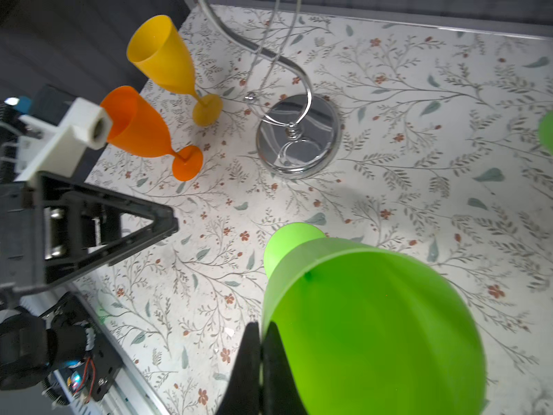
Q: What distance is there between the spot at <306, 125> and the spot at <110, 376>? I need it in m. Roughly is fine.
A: I'd say 0.52 meters.
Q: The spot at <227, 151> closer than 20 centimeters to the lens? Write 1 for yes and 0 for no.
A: 0
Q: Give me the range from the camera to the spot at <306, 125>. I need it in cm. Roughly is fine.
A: The spot at <306, 125> sits about 39 centimeters away.
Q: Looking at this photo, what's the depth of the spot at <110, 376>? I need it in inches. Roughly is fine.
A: Roughly 15 inches.
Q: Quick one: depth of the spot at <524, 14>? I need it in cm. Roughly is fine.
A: Close to 37 centimeters.
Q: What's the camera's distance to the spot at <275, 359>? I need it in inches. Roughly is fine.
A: 3 inches from the camera.
